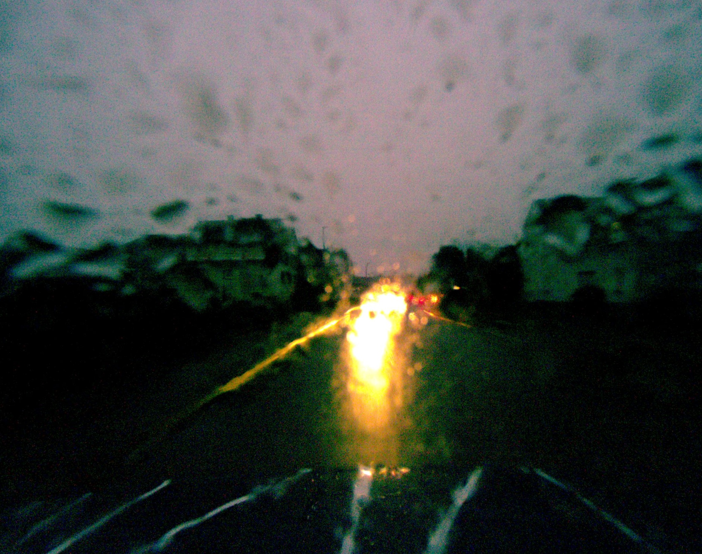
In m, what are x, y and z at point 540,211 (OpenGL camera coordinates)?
(15.41, 5.26, -26.73)

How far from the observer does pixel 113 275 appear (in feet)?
151

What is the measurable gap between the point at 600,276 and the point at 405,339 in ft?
50.4

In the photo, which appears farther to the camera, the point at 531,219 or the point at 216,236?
the point at 216,236

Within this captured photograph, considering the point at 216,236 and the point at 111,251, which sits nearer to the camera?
the point at 216,236

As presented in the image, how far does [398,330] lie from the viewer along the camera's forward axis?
52.8 feet

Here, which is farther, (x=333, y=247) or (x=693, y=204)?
(x=333, y=247)

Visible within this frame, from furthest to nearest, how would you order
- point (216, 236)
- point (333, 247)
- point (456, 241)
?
point (456, 241) > point (216, 236) > point (333, 247)

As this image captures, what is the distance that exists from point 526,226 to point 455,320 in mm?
13763

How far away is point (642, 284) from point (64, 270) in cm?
5301

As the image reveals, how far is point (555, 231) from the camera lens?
24.7 m

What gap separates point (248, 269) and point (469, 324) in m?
23.0

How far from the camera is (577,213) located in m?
25.2

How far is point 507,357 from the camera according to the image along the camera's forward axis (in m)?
8.69

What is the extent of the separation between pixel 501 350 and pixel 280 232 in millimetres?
30140

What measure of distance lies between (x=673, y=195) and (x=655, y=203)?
896 millimetres

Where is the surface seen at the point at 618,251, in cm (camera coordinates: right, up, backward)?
(1530, 140, -1852)

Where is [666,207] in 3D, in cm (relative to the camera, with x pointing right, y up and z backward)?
(1641, 360, -1685)

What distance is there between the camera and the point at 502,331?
14.7 m

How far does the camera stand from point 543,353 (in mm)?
9330

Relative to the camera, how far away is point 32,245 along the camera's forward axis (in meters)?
39.4

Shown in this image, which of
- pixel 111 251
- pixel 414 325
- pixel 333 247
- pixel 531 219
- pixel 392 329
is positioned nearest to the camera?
pixel 392 329

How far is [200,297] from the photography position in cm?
2907
